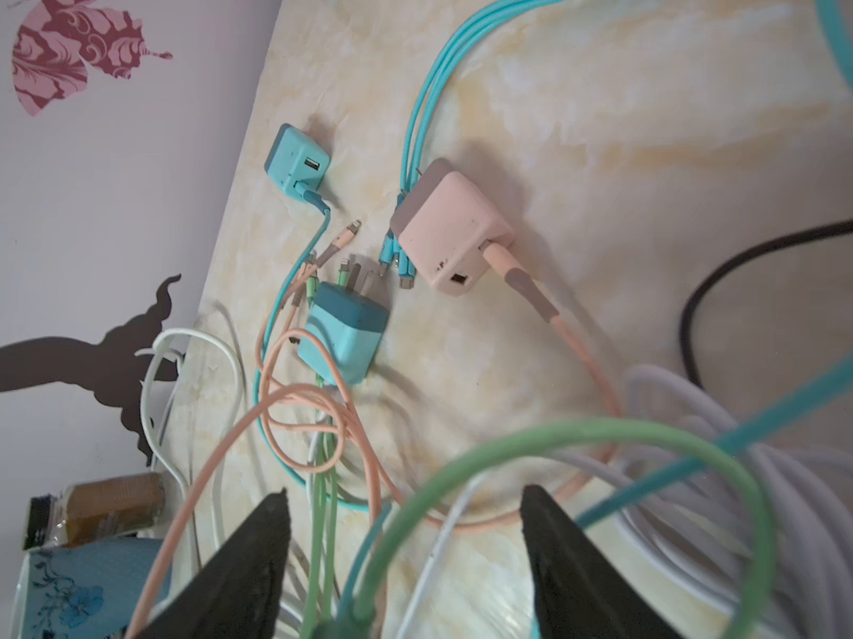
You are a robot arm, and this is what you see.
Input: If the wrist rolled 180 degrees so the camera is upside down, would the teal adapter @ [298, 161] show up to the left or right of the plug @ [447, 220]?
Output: right
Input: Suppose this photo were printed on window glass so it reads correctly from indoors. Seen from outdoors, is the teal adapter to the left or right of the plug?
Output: right
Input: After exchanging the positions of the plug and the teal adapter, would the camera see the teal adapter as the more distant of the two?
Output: no
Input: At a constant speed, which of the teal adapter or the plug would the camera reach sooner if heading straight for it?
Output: the plug
